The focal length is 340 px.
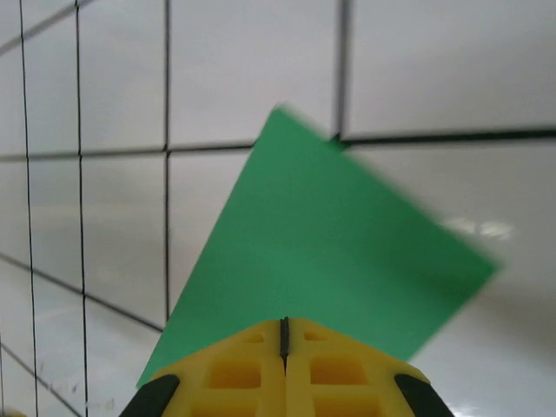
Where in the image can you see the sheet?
[330,244]

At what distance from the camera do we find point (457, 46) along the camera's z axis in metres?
0.098

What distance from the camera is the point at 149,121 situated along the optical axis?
0.613 feet

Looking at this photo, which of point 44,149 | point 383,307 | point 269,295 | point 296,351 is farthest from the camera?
point 44,149

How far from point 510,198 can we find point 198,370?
0.090 m

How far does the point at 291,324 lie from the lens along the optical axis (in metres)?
0.085

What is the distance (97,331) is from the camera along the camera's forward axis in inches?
9.37

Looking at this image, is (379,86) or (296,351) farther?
(379,86)

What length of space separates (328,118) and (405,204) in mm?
41

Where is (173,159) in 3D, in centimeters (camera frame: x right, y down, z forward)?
(-5.4, -2.7, 17.7)

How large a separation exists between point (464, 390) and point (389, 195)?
0.063m

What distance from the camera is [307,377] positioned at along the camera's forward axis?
63mm

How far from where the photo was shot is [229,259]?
0.157 m

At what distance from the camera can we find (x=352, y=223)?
120 millimetres

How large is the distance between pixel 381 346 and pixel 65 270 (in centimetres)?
24.8

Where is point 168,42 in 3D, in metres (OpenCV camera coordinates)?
(-0.056, -0.087, 0.174)

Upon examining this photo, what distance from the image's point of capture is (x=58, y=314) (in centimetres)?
27.7

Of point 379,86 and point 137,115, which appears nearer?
point 379,86
